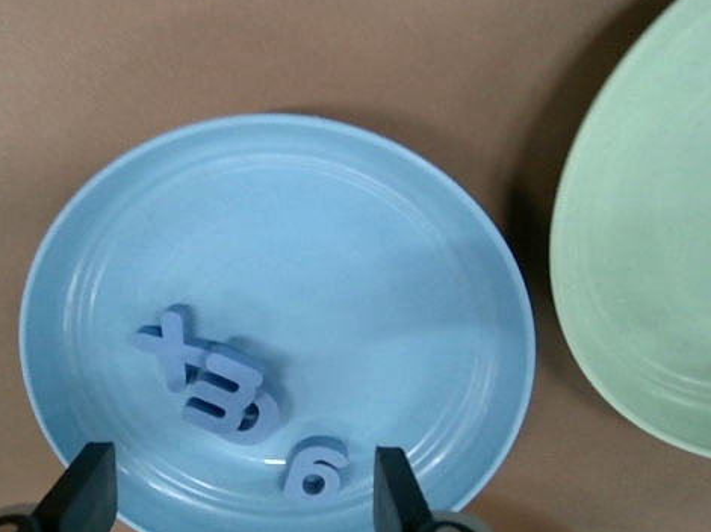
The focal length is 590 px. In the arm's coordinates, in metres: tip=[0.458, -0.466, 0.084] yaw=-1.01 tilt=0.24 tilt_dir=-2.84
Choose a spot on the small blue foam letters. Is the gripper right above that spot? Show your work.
Small blue foam letters: pixel (223, 392)
Going straight down, the gripper lands at: (269, 347)
Offset right in the image ≈ -0.018 m
Offset up in the image ≈ -0.014 m
Image right, in the arm's axes = (cos(yaw), sin(yaw)) = (cos(-1.01), sin(-1.01)) = (0.532, -0.847)
Image up, in the arm's axes = (-sin(yaw), cos(yaw)) = (0.847, 0.532)
Move = offset right × image right + offset up × image up = -0.018 × (0.532, -0.847) + (-0.014) × (0.847, 0.532) = (-0.021, 0.008) m
Goal = tip + move = (0.458, -0.466) + (-0.021, 0.008) = (0.437, -0.458) m
Distance to move = √((-0.021)² + 0.008²) = 0.022 m
Lined up (within 0.02 m)? 0.022 ≥ 0.02, so no
